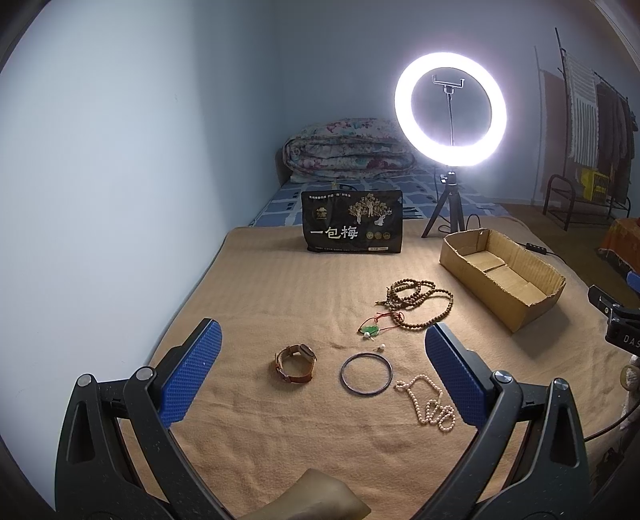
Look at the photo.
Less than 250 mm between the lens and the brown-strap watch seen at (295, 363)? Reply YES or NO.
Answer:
NO
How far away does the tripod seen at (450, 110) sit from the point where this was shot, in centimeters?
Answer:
about 41.0 cm
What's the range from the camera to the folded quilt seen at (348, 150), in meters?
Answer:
about 1.199 m
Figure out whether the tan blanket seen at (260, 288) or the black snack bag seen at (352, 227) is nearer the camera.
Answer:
the tan blanket
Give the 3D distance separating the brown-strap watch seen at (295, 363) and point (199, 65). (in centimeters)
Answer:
about 74.7 cm
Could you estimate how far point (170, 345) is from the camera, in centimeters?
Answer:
about 35.7 cm
